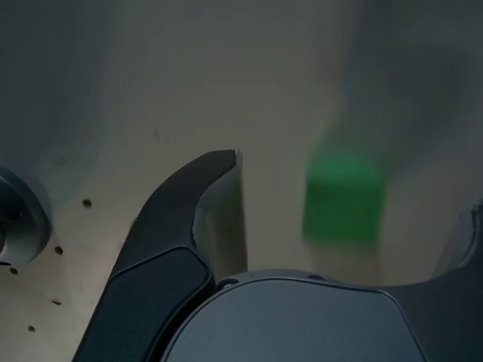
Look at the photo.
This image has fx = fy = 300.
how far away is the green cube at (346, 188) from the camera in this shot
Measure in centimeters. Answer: 19.5 centimeters
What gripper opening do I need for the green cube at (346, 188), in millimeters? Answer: 51 millimeters
